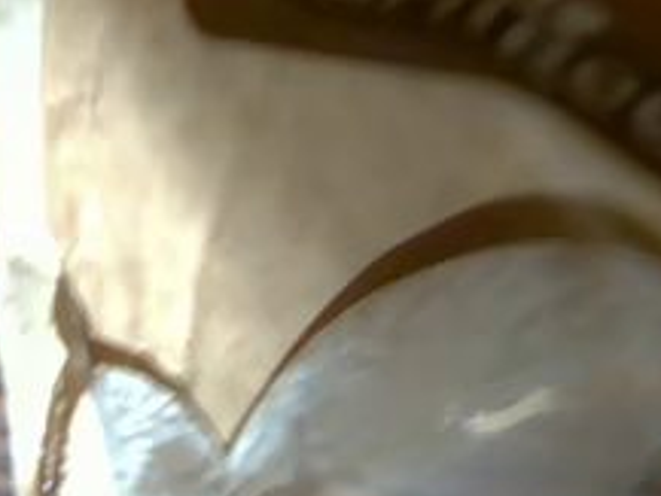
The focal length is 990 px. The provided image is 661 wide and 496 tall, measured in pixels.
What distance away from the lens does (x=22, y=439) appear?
0.173 meters

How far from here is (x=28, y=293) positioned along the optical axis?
16.4 cm

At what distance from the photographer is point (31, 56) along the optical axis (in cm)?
15.0

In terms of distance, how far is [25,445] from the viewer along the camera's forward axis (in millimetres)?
173
